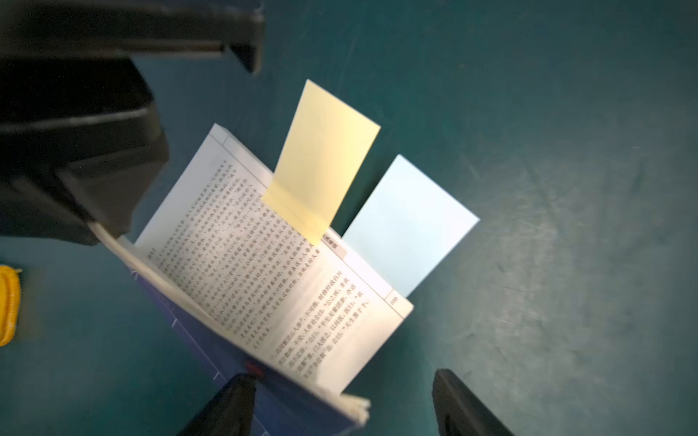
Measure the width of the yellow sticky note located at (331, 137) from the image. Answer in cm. 5.4 centimetres
